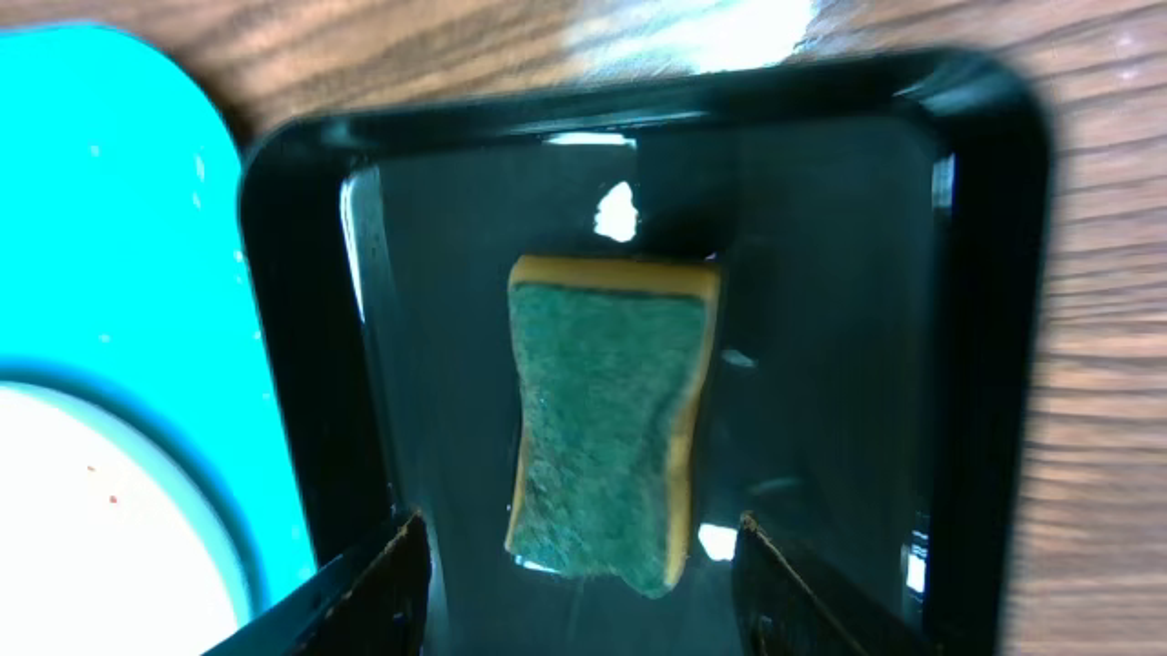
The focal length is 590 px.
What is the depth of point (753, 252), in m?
0.17
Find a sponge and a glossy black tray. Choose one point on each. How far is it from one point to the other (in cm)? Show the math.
Sponge: at (613, 317), depth ≈ 15.1 cm
Glossy black tray: at (845, 174), depth ≈ 15.8 cm
Offset in the image plane ≈ 7.3 cm
Depth offset = 15.8 − 15.1 = 0.7 cm
Distance = √(offset in the image plane² + depth offset²) = √(7.3² + 0.7²) = 7.3 cm
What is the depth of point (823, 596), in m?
0.07
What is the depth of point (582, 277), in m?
0.16
